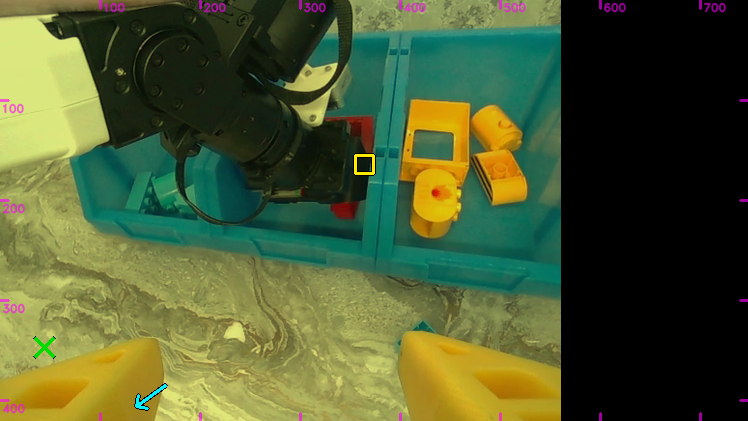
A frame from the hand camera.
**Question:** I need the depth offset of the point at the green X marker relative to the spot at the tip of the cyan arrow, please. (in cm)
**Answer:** 30.5 centimetres

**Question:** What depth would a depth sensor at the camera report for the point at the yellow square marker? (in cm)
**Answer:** 33.6 centimetres

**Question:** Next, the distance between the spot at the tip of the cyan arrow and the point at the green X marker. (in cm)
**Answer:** 38.5 centimetres

